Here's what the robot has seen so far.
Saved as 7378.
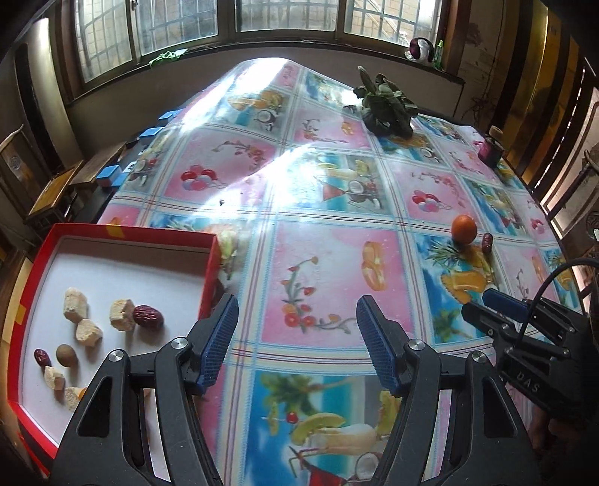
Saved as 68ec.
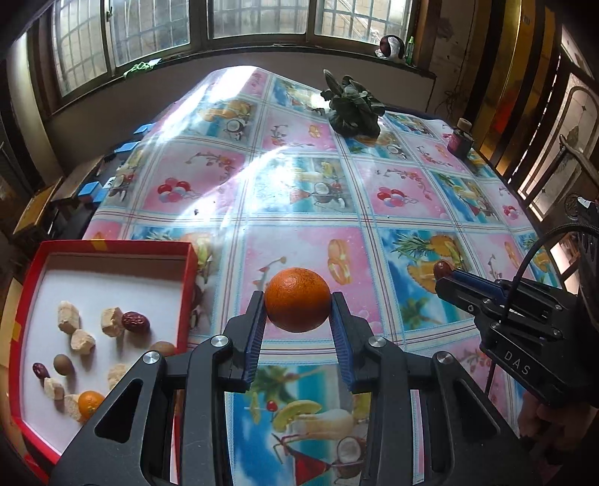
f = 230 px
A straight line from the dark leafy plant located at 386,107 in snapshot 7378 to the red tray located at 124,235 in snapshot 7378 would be 463 mm long.
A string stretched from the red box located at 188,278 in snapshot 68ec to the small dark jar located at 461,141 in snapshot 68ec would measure 582 mm.
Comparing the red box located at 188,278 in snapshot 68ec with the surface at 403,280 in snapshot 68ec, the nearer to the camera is the red box located at 188,278 in snapshot 68ec.
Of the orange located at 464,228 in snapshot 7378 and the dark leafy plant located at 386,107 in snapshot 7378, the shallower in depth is the orange.
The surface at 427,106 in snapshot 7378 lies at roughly 1046 mm from the camera.
